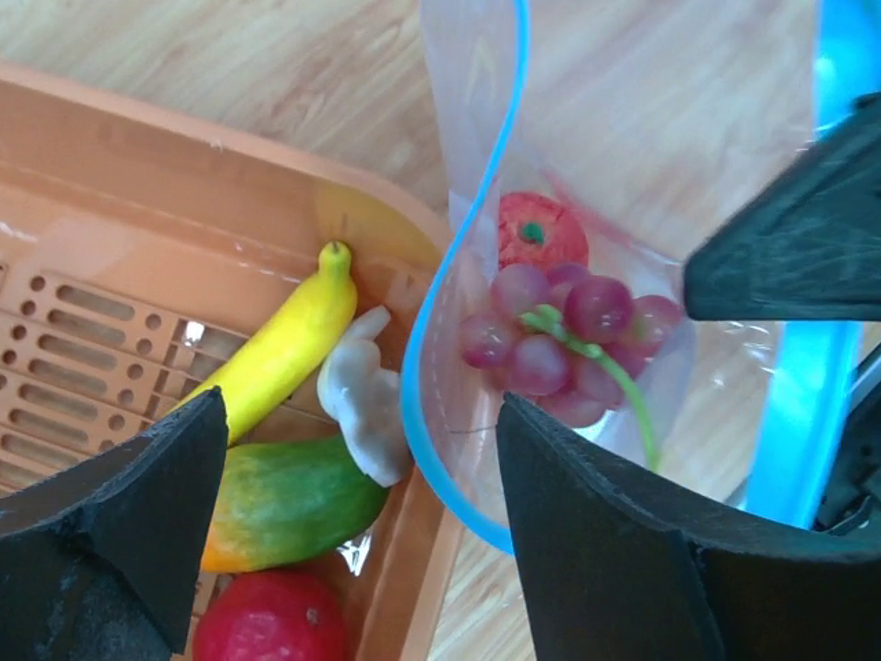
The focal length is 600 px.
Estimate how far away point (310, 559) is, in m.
0.322
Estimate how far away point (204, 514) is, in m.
0.129
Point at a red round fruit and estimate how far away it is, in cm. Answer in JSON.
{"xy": [273, 618], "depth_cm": 27.2}
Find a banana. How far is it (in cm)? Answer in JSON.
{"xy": [273, 364], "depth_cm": 31.0}
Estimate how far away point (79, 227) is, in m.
0.368
